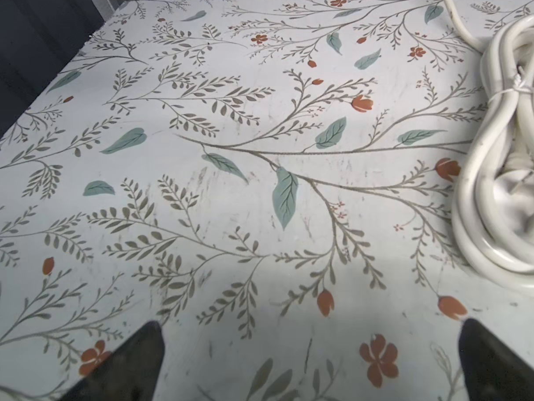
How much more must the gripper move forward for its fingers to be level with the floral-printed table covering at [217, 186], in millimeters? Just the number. 101
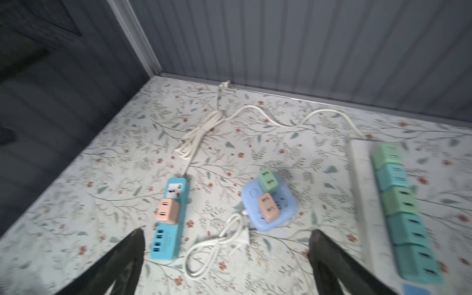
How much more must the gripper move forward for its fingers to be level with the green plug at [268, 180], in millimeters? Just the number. 195
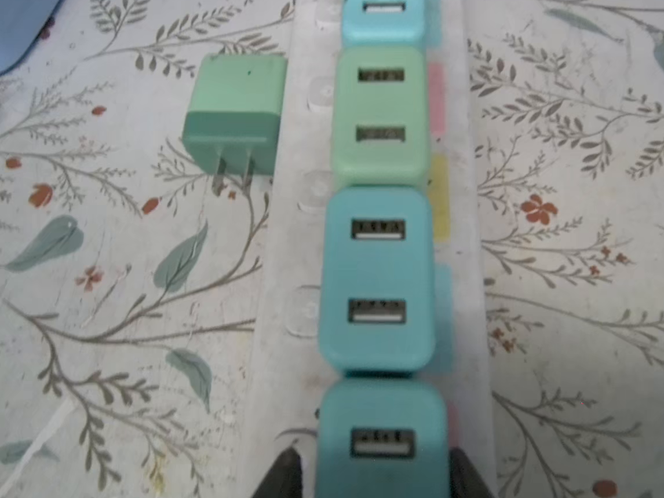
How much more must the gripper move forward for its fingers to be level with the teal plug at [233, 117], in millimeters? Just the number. 105
